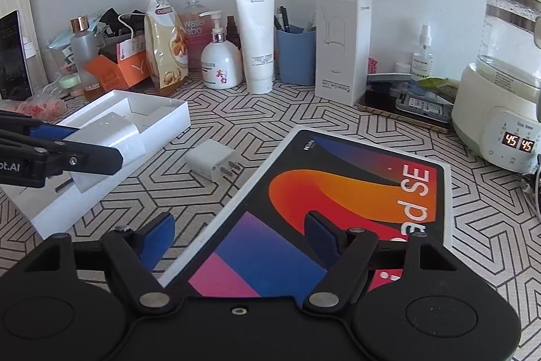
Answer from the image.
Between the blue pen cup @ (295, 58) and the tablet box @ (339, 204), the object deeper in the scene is the blue pen cup.
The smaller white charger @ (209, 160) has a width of two inches.
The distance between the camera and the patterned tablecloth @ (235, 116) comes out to seventeen inches.
